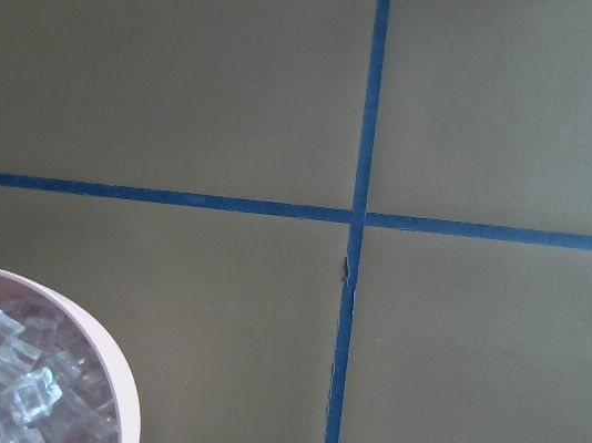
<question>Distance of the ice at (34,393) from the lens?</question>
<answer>The camera is 321 mm from the ice at (34,393).</answer>
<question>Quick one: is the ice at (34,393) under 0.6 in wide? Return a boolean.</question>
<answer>false</answer>
